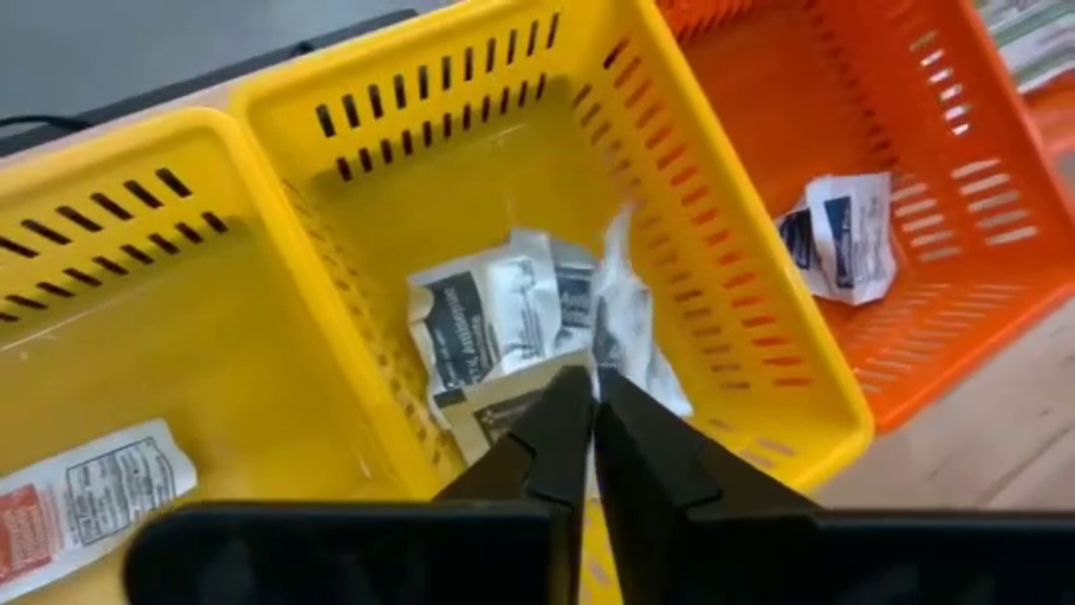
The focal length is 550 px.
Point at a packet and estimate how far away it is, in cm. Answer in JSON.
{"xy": [76, 498], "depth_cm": 14.6}
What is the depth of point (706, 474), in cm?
6.4
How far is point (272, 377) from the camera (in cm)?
16.3
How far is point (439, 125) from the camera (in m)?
0.17
